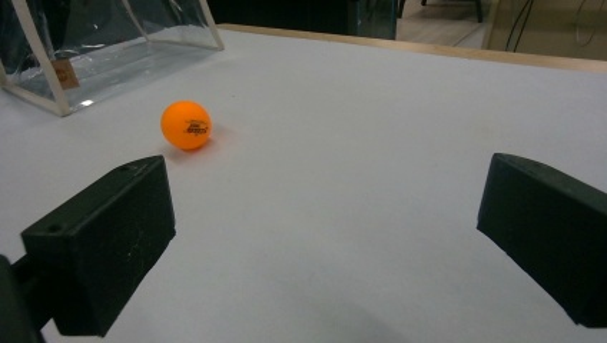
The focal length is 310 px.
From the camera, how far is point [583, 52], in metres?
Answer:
1.181 metres.
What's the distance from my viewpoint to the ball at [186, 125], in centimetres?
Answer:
24.7 centimetres.
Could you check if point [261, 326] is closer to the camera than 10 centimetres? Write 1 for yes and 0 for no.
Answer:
0
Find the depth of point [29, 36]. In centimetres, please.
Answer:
31.6 centimetres.
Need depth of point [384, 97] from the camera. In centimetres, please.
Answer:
30.8 centimetres.
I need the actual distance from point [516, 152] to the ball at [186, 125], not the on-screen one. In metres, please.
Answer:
0.245 metres.
